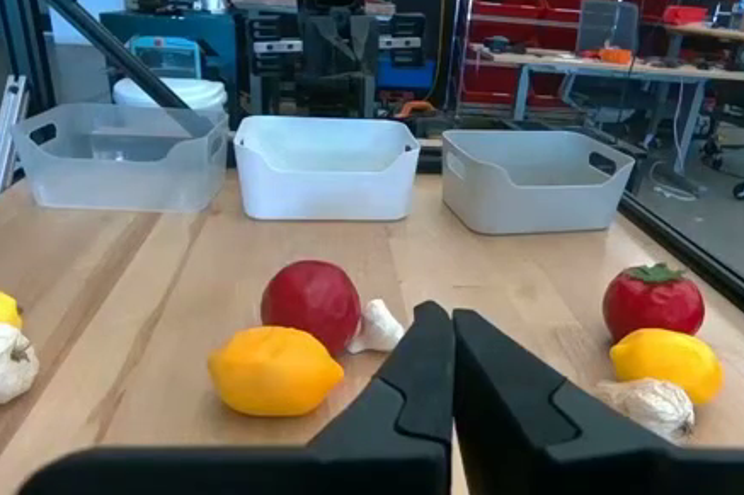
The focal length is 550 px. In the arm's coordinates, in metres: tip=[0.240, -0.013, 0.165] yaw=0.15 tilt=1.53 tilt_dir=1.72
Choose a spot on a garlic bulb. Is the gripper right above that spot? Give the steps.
Garlic bulb: at (649, 400)
Where the gripper would land: below the picture
Gap right in the picture: about 0.137 m
Gap up in the picture: about 0.158 m
Picture right, in the arm's axes = (cos(yaw), sin(yaw)) = (cos(0.15), sin(0.15)) = (0.989, 0.149)
Picture up, in the arm's axes = (-sin(yaw), cos(yaw)) = (-0.149, 0.989)
Move = gap right * picture right + gap up * picture up = 0.137 * (0.989, 0.149) + 0.158 * (-0.149, 0.989) = (0.112, 0.177) m
Target = tip + move = (0.240, -0.013) + (0.112, 0.177) = (0.352, 0.164) m
Distance to move = sqrt(0.112^2 + 0.177^2) = 0.209 m
Lined up (within 0.02 m)? 0.209 >= 0.02, so no
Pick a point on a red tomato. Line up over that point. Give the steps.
Red tomato: at (654, 300)
Where the gripper would land: below the picture
Gap right in the picture: about 0.175 m
Gap up in the picture: about 0.251 m
Picture right, in the arm's axes = (cos(yaw), sin(yaw)) = (cos(0.15), sin(0.15)) = (0.989, 0.149)
Picture up, in the arm's axes = (-sin(yaw), cos(yaw)) = (-0.149, 0.989)
Move = gap right * picture right + gap up * picture up = 0.175 * (0.989, 0.149) + 0.251 * (-0.149, 0.989) = (0.136, 0.274) m
Target = tip + move = (0.240, -0.013) + (0.136, 0.274) = (0.376, 0.261) m
Distance to move = sqrt(0.136^2 + 0.274^2) = 0.306 m
Lined up already (within 0.02 m)? 0.306 >= 0.02, so no
